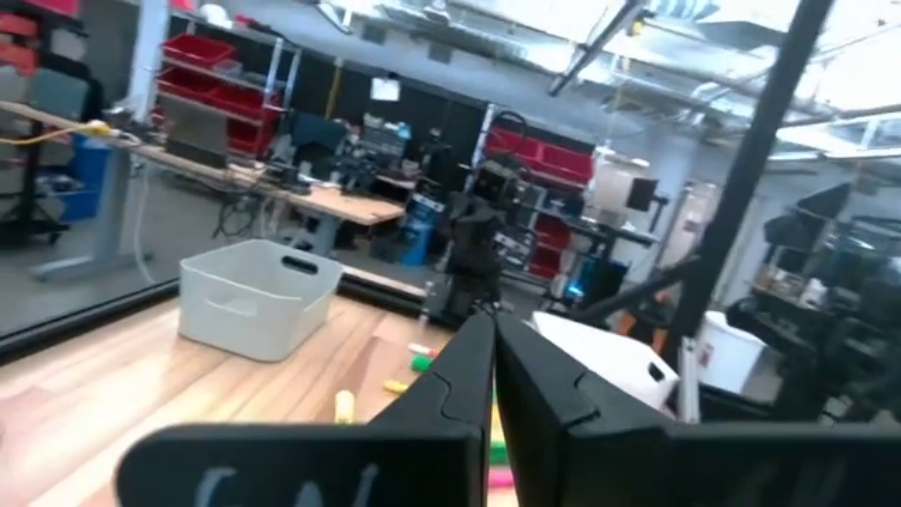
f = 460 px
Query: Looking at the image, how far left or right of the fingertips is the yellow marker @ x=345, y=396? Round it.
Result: left 12 centimeters
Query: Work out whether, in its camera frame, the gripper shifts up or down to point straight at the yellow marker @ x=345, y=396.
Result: down
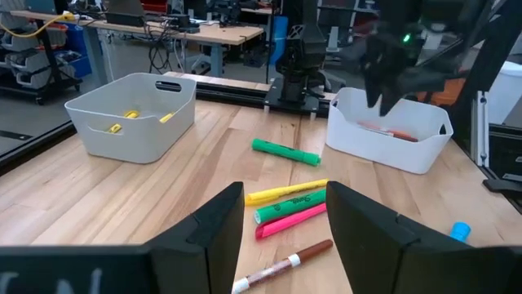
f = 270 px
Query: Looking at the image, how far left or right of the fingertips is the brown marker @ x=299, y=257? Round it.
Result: right 3 centimeters
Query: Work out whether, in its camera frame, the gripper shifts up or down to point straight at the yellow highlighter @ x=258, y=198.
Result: down
